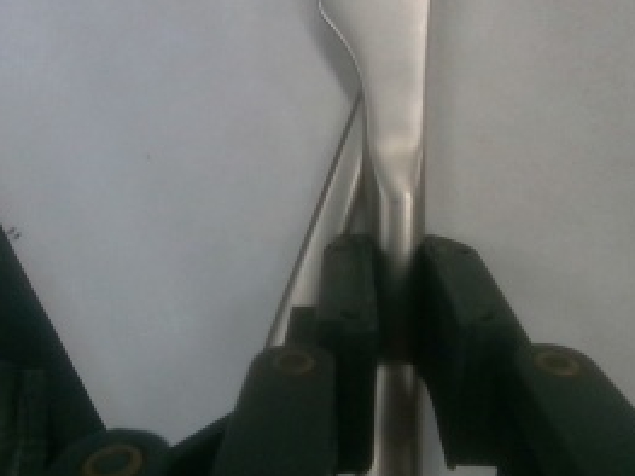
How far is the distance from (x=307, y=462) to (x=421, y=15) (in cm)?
7.0

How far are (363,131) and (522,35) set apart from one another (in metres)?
0.041

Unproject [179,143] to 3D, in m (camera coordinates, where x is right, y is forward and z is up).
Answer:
(-0.029, 0.114, 0.020)

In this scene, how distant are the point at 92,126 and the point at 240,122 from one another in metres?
0.033

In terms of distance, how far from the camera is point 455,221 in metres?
0.108

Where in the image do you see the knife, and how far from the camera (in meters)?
(382, 71), 0.086 meters

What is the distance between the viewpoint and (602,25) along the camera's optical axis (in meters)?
0.102

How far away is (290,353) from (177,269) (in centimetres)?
5.6

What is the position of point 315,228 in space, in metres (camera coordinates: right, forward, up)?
(0.000, 0.106, 0.002)

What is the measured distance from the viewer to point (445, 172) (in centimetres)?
10.7

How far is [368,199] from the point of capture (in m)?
0.090

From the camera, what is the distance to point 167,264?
0.116m

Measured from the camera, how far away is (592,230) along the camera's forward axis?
104mm

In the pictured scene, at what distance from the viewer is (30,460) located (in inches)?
7.33

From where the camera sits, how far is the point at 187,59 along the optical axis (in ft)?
0.372
